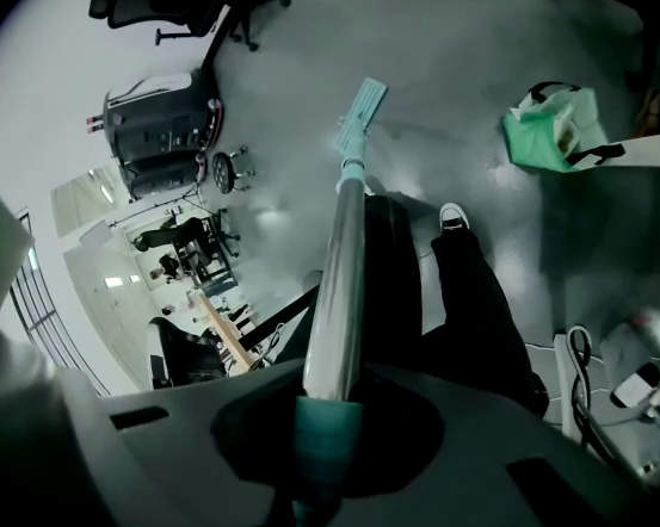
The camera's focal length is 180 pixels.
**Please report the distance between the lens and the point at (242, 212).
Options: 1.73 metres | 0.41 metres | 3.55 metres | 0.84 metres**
1.73 metres

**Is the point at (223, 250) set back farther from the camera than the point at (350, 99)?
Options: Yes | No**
Yes

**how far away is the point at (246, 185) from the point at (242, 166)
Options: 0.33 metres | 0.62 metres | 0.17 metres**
0.17 metres

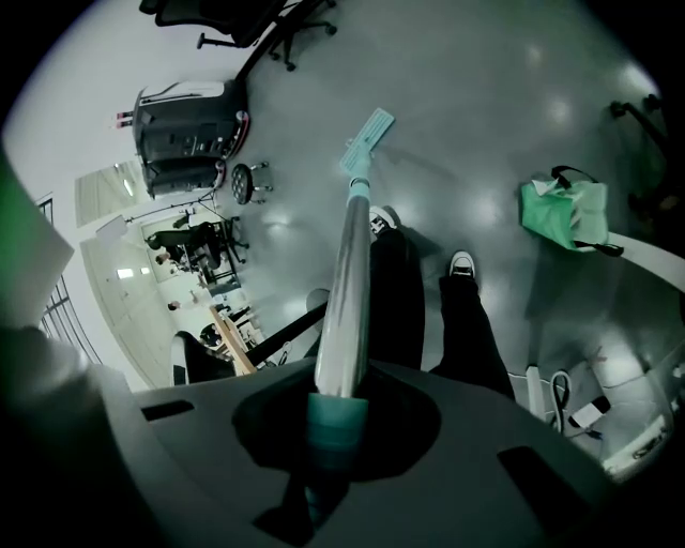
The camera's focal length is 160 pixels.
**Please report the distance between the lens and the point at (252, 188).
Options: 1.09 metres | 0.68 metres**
1.09 metres

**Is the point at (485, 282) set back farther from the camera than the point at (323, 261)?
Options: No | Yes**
No

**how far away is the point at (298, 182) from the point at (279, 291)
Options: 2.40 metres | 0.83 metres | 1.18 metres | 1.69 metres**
1.18 metres

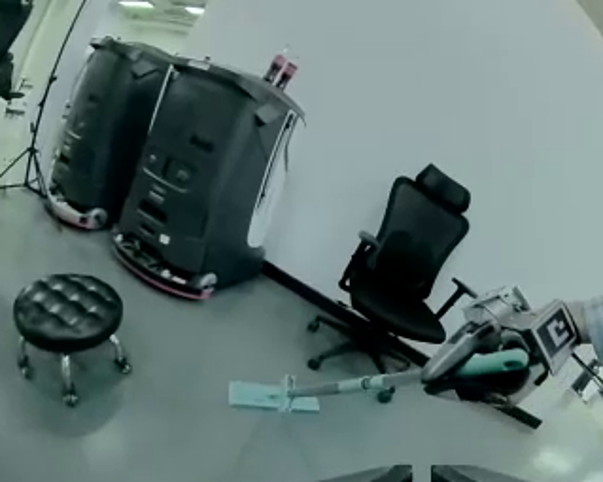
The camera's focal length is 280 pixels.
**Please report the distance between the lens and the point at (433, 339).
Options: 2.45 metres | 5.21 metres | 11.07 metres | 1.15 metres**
1.15 metres

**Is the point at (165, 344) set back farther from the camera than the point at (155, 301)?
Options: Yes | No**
No

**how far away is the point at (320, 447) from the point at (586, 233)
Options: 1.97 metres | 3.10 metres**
1.97 metres

